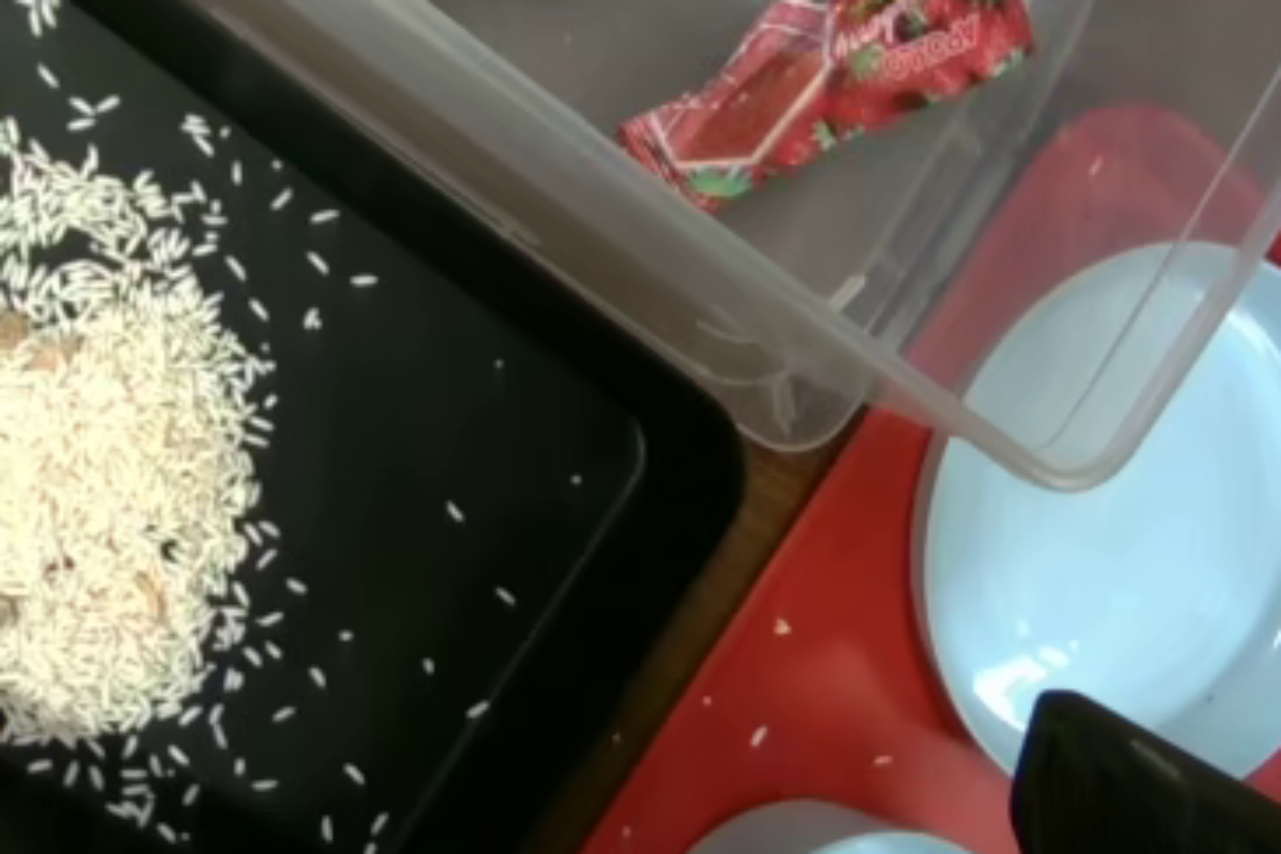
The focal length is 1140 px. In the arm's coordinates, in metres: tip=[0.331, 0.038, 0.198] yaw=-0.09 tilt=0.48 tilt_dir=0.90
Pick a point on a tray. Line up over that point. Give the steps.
Tray: at (477, 411)
Spot straight below the gripper: (249, 434)
Error right in the image ~ 0.062 m
Error up in the image ~ 0.004 m
Image right, in the arm's axes = (cos(yaw), sin(yaw)) = (cos(-0.09), sin(-0.09)) = (0.996, -0.090)
Image up, in the arm's axes = (-sin(yaw), cos(yaw)) = (0.090, 0.996)
Move = error right * image right + error up * image up = 0.062 * (0.996, -0.090) + 0.004 * (0.090, 0.996) = (0.062, -0.002) m
Goal = tip + move = (0.331, 0.038) + (0.062, -0.002) = (0.393, 0.036) m
Distance to move = sqrt(0.062**2 + (-0.002)**2) = 0.062 m
Already lined up (within 0.02 m)? 0.062 >= 0.02, so no
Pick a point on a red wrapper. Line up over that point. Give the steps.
Red wrapper: at (897, 26)
Spot straight below the gripper: (249, 434)
Error right in the image ~ 0.179 m
Error up in the image ~ 0.113 m
Image right, in the arm's axes = (cos(yaw), sin(yaw)) = (cos(-0.09), sin(-0.09)) = (0.996, -0.090)
Image up, in the arm's axes = (-sin(yaw), cos(yaw)) = (0.090, 0.996)
Move = error right * image right + error up * image up = 0.179 * (0.996, -0.090) + 0.113 * (0.090, 0.996) = (0.188, 0.096) m
Goal = tip + move = (0.331, 0.038) + (0.188, 0.096) = (0.519, 0.134) m
Distance to move = sqrt(0.188**2 + 0.096**2) = 0.211 m
Already lined up (within 0.02 m)? 0.211 >= 0.02, so no
